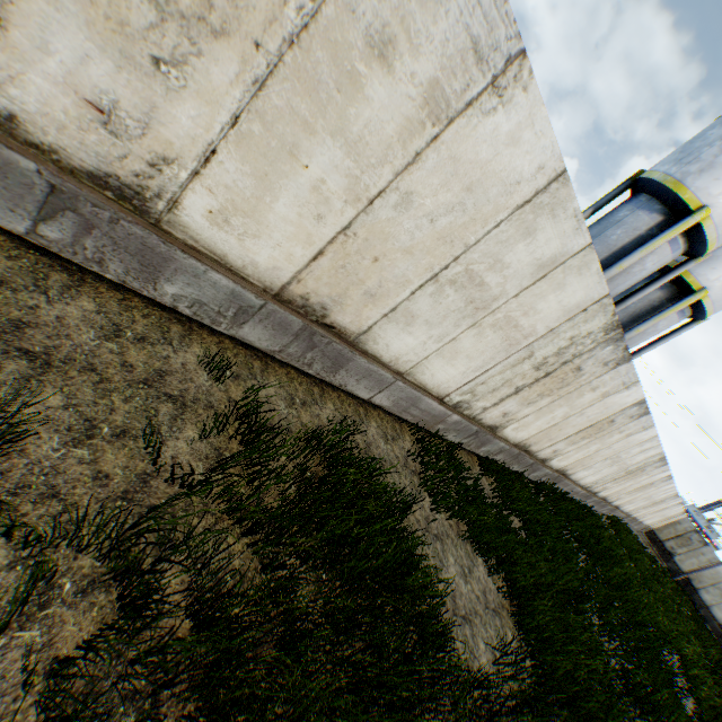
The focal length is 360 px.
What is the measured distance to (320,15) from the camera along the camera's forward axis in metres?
2.29

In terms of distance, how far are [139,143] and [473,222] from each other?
2.98 m

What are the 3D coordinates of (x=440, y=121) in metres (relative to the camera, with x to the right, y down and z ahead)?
(0.65, -1.94, 2.93)

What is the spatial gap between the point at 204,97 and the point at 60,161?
44.4 inches

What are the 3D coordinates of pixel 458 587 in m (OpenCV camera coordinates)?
(1.34, 3.10, 4.95)

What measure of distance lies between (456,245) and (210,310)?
269cm

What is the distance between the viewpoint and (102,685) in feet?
6.15

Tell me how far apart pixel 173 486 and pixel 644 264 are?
18.1 metres

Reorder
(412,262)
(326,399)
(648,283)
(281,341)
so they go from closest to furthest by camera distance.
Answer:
(412,262), (281,341), (326,399), (648,283)

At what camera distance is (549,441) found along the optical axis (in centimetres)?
919

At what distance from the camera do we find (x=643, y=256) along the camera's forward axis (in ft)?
47.0

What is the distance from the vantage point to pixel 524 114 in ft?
9.98

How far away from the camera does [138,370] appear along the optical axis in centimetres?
310

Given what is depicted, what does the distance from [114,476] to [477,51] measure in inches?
157

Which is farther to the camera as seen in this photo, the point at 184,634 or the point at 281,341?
the point at 281,341

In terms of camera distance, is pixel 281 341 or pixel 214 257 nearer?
pixel 214 257

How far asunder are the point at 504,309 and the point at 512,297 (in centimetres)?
21

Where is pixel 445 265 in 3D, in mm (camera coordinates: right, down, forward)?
(947, -1074, 4066)

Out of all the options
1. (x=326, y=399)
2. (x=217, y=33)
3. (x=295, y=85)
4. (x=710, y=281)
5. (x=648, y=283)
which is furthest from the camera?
(x=710, y=281)

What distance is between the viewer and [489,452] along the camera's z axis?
8664 millimetres

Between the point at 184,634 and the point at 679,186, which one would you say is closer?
the point at 184,634

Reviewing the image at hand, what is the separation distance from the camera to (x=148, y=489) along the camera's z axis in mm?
2605

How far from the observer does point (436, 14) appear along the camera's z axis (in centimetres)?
242
